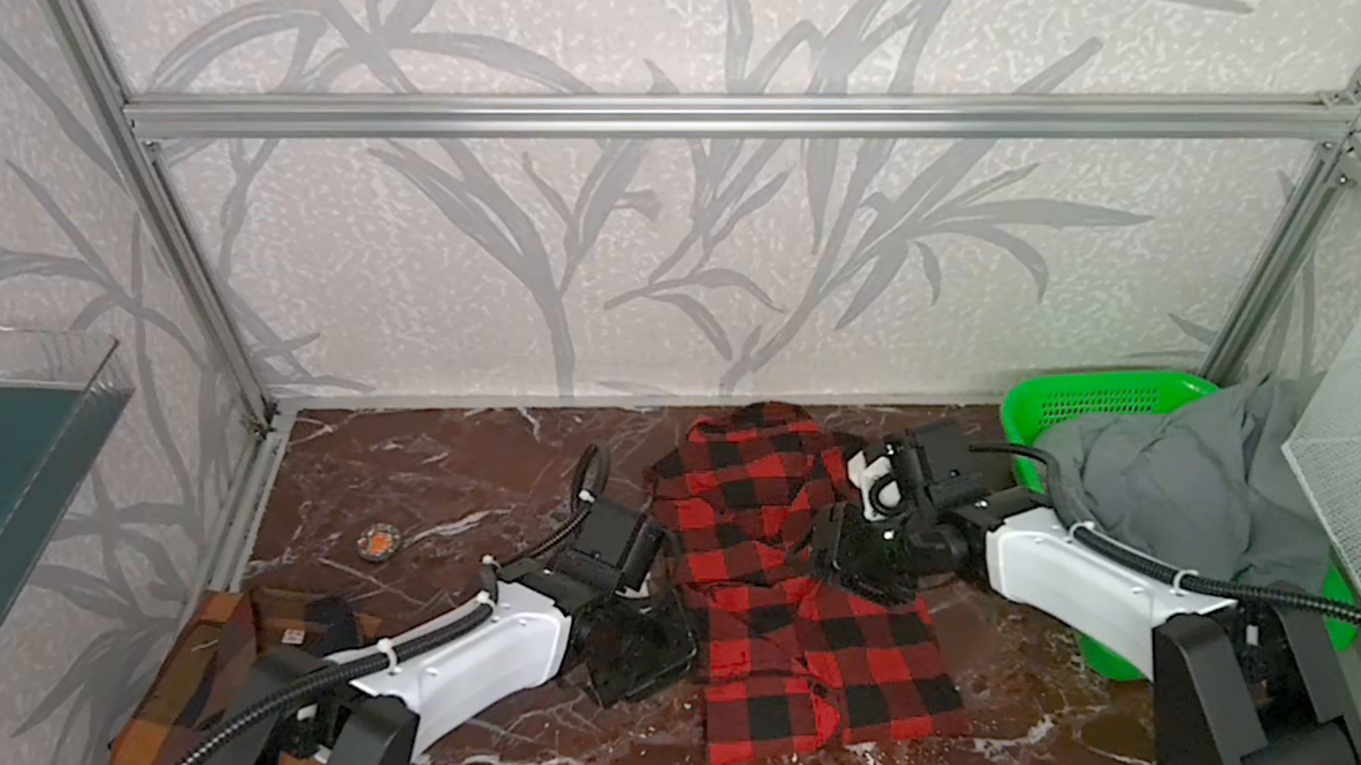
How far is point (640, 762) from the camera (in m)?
0.949
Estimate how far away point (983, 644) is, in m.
1.026
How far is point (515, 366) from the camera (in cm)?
125.0
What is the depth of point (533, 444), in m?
1.216
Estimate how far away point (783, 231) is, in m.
1.108
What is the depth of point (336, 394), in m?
1.288
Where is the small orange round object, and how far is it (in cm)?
(375, 542), 110.6 cm
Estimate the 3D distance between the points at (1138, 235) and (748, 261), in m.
0.440
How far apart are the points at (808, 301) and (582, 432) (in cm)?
31.8
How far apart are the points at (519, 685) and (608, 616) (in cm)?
9.5
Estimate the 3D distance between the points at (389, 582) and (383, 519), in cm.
8.9
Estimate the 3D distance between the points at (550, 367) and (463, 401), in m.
0.126
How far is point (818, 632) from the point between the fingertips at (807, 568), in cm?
6.5
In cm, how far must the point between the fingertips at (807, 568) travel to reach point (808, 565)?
7.9
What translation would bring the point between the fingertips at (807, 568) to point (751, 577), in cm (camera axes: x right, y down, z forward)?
-5.2, 1.5, 6.0
